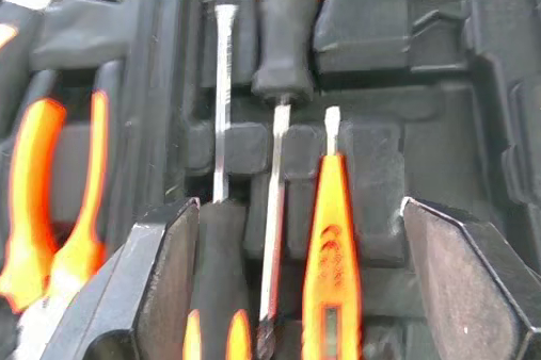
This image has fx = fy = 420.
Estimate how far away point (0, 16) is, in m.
0.205
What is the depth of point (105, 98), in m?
0.176
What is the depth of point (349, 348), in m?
0.135
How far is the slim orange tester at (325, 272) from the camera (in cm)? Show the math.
Real size ≈ 1.8 cm
Opposite edges: (305, 272), (359, 272)
Size in pixels = 359 - 305 = 54 px
Depth = focal length × real size / size in pixels = 420 × 1.8 / 54 = 14.0 cm
